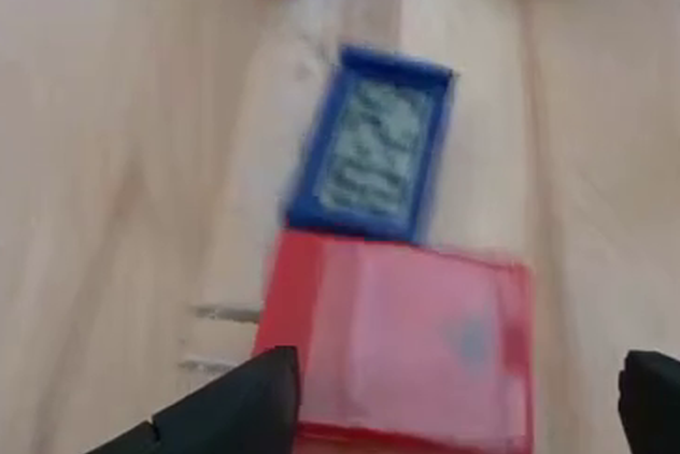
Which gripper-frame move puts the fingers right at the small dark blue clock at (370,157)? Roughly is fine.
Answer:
Approximately 2 centimetres to the left, 3 centimetres up and 6 centimetres forward.
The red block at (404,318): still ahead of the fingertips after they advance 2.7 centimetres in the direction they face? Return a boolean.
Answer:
False
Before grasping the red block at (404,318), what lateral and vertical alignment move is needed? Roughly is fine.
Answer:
Move the gripper 1 centimetre to the left and 0 centimetres up.
